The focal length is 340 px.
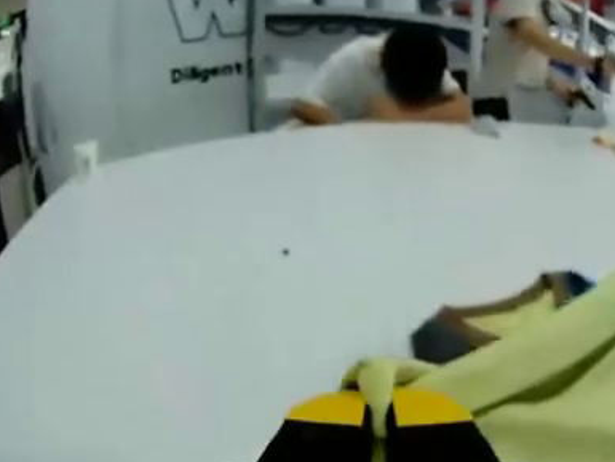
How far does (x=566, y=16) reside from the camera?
960 millimetres

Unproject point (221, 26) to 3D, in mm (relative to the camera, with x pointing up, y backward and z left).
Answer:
(1470, -2115, 701)

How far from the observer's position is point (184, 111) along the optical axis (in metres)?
2.298

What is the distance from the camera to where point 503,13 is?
1.001m

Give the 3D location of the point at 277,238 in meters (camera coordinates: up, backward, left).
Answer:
(-0.009, -0.385, 0.035)

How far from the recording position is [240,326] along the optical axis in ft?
0.871

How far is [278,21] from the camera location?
2124 millimetres

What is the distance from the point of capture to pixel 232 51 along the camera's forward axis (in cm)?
222.3

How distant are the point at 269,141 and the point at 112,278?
554mm

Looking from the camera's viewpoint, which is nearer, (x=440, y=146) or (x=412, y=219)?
(x=412, y=219)

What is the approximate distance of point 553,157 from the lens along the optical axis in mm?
675

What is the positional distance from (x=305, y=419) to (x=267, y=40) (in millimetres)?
2579

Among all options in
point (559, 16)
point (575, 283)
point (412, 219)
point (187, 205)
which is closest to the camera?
point (575, 283)

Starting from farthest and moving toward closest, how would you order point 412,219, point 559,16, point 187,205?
point 559,16, point 187,205, point 412,219

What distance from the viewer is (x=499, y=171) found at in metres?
0.562

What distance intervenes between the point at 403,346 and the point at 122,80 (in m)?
2.514

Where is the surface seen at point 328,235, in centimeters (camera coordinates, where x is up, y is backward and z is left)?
(-0.5, -38.3, -2.3)

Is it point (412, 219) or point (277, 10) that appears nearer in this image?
point (412, 219)

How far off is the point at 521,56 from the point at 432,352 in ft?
4.516

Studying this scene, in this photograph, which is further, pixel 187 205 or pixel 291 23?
pixel 291 23

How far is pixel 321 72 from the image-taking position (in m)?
1.102

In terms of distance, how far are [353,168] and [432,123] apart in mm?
547

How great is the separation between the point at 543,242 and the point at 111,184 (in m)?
0.771
